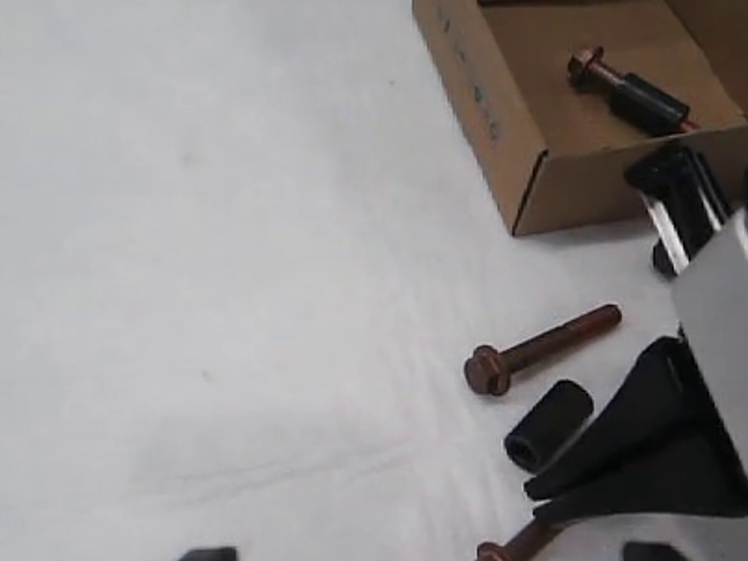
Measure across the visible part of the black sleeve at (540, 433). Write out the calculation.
True size ≈ 3.8 cm
Opposite edges: (513, 461), (584, 390)
Size in the image = √((584 - 513)² + (461 - 390)²) = 100 px
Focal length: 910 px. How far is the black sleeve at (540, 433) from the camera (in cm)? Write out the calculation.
Depth = focal length × true size / size in the image = 910 × 3.8 / 100 = 34.6 cm
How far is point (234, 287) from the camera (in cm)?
35.8
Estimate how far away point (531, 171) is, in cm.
36.1
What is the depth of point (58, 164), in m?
0.378
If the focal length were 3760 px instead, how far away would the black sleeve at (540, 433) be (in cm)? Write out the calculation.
Depth = focal length × true size / size in the image = 3760 × 3.8 / 100 = 142.9 cm
